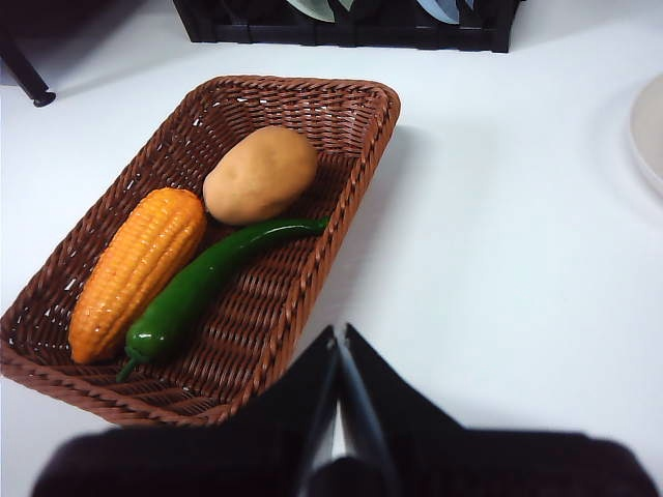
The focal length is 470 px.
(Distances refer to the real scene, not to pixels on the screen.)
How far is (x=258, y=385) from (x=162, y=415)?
4.8cm

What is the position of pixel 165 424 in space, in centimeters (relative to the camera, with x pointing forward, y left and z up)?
(22.7, 8.4, -8.6)

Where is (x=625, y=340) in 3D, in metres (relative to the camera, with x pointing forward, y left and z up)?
(0.281, -0.171, -0.056)

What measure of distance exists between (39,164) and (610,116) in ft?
1.911

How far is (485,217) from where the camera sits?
0.359 metres

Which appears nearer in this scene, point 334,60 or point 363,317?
point 363,317

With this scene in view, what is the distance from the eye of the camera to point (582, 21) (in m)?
0.497

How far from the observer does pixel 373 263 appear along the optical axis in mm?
352

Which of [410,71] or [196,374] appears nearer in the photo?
[196,374]

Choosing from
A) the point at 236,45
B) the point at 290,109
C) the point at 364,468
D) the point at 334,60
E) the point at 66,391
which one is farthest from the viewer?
the point at 236,45

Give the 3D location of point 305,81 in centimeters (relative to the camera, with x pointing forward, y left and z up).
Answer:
(40.0, 3.0, 14.2)

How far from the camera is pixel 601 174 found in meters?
0.362

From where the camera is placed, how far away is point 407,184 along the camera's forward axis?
1.302ft

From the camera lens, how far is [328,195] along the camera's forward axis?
0.393 meters

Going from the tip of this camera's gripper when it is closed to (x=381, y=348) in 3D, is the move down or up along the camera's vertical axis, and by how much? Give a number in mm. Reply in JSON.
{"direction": "down", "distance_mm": 38}

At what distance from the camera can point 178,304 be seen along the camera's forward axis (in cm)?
30.3

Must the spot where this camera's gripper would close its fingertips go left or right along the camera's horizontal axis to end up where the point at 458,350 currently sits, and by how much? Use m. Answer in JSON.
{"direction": "right", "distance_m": 0.074}

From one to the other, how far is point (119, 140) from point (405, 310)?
0.393 m

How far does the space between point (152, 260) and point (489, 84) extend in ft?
1.156

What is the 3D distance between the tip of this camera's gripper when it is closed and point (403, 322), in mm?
200

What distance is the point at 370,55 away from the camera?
537 millimetres

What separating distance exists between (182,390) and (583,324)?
0.252 metres

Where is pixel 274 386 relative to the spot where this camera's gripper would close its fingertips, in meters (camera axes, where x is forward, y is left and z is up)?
(-0.031, 0.014, 0.002)

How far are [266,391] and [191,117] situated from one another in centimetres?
37.7

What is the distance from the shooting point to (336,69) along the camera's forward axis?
0.533 m

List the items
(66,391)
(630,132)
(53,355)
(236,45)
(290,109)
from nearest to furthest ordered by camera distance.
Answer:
(66,391)
(53,355)
(630,132)
(290,109)
(236,45)

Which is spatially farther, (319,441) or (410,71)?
(410,71)
